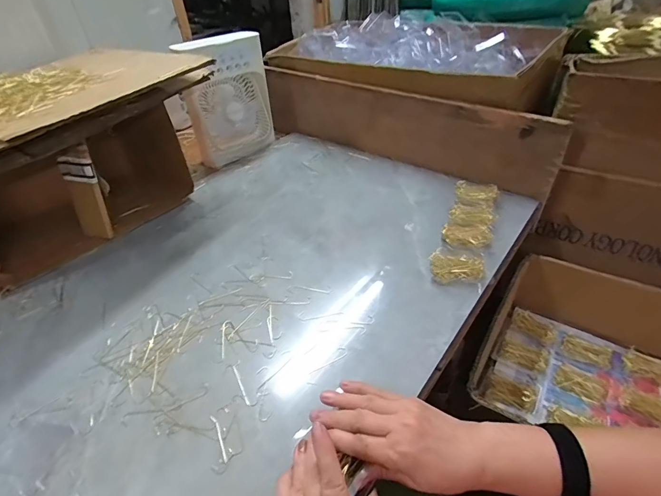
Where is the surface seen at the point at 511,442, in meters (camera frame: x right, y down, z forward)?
(0.161, 0.173, 0.333)

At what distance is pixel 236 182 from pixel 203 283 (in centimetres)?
31.0

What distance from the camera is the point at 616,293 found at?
64.0cm

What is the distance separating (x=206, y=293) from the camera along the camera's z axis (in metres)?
0.543

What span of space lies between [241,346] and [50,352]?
0.250m

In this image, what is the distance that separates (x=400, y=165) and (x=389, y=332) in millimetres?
476

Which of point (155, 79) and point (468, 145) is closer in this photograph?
point (155, 79)

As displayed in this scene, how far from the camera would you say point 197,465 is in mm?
358

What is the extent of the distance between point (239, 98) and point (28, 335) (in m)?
0.640

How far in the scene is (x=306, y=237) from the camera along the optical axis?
630 millimetres

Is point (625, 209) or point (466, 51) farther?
point (466, 51)

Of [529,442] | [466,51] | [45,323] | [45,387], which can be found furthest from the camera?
[466,51]

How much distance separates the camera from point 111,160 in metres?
0.826

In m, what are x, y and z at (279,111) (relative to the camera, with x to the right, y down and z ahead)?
(-0.140, -0.373, 1.016)

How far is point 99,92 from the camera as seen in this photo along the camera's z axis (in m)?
0.505

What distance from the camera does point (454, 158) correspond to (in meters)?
0.792

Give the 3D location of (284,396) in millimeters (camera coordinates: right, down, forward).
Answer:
(-51, 163, 410)

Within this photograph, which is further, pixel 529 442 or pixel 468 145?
pixel 468 145

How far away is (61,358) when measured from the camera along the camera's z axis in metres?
0.466

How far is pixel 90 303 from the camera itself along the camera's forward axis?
0.541 meters

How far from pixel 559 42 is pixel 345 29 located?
47.2 cm

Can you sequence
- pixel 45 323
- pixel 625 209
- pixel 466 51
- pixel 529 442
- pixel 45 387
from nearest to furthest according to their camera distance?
1. pixel 529 442
2. pixel 45 387
3. pixel 45 323
4. pixel 625 209
5. pixel 466 51

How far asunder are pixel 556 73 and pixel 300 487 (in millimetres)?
1011
